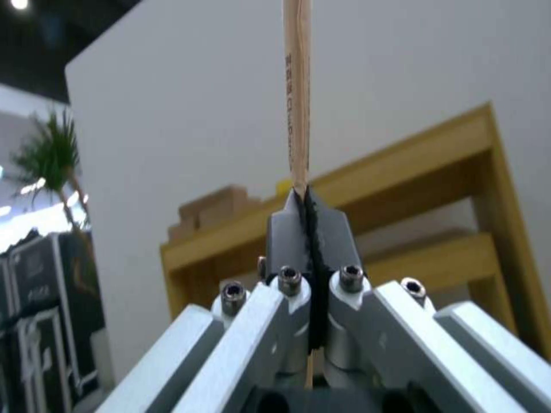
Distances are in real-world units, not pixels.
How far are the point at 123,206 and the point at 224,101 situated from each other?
94.4 cm

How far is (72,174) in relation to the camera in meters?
2.23

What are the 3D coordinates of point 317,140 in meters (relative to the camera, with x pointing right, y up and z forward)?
(0.219, 0.264, 1.492)

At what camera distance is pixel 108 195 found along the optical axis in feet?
6.64

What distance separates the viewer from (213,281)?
1.58m

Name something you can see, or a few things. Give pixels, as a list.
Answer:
- stick (297, 85)

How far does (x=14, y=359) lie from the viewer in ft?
6.74

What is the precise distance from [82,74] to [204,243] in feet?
5.59

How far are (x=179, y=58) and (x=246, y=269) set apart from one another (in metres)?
1.11

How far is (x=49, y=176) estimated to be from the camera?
221.0 centimetres

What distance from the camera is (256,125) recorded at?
1621mm

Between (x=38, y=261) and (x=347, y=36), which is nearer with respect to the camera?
(x=347, y=36)

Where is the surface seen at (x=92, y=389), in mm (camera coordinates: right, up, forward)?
(-1714, -1280, 2593)

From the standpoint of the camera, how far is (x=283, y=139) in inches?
61.24

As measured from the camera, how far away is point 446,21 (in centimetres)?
129.3

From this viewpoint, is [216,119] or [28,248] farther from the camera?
[28,248]

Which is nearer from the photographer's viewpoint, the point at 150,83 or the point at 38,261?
the point at 150,83

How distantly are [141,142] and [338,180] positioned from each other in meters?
1.48
